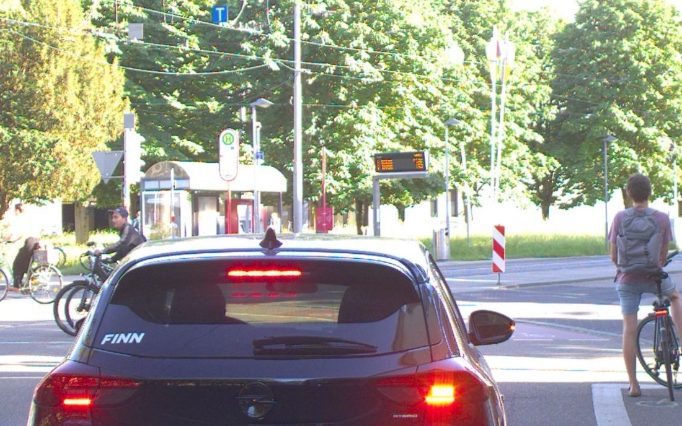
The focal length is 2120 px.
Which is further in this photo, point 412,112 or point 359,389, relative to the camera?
point 412,112

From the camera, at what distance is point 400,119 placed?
3051 inches

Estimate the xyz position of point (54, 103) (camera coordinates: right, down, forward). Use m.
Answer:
(-8.57, -3.25, 64.00)

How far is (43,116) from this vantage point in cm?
6370

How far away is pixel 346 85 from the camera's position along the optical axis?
7644 cm

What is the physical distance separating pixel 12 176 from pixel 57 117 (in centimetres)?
262

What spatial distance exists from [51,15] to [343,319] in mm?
57857

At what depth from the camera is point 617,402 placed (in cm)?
1736

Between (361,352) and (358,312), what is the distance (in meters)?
0.31

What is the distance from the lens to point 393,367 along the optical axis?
7035 mm

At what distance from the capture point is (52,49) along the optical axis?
63992mm

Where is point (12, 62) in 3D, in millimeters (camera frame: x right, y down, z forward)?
(-9885, -4493, 64412)

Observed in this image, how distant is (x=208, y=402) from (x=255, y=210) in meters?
56.7

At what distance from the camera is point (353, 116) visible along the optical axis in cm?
7618

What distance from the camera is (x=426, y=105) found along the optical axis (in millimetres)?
77161

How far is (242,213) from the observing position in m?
63.5

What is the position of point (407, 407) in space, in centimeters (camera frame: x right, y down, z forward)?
(22, 64, 697)

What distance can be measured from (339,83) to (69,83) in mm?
16348

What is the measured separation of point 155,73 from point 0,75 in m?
13.7
